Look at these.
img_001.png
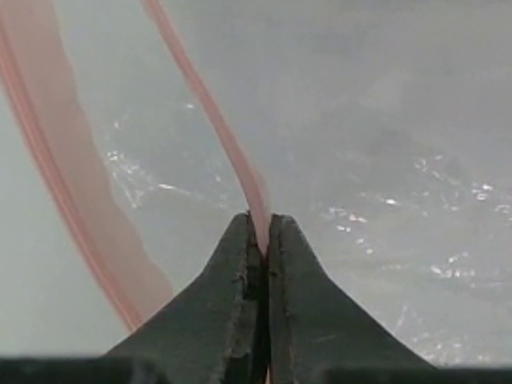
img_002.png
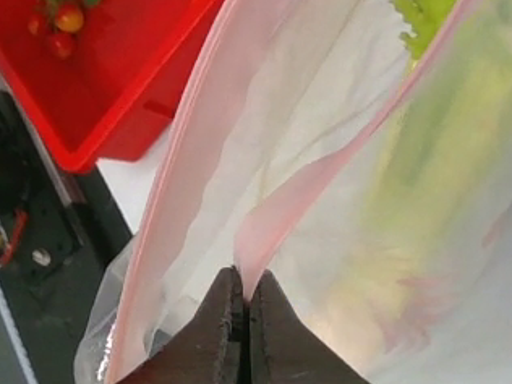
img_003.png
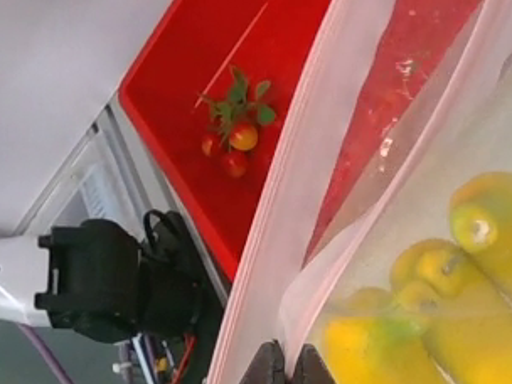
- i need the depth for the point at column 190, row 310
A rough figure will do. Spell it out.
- fifty-seven centimetres
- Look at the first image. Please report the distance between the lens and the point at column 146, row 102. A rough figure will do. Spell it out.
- twenty-five centimetres
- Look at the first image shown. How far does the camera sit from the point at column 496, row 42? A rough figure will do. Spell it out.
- twenty-two centimetres
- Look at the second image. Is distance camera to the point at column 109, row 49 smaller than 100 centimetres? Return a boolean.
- true
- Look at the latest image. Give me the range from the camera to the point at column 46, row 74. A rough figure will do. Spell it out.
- seventy-six centimetres
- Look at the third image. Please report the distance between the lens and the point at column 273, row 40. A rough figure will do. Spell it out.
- sixty-four centimetres
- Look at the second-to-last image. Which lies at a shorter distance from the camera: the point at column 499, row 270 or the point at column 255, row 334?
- the point at column 255, row 334
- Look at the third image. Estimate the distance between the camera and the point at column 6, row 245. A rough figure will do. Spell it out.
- fifty centimetres
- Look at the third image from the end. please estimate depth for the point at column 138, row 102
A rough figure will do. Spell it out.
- twenty-five centimetres
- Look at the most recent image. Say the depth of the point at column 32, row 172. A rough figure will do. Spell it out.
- eighty-four centimetres
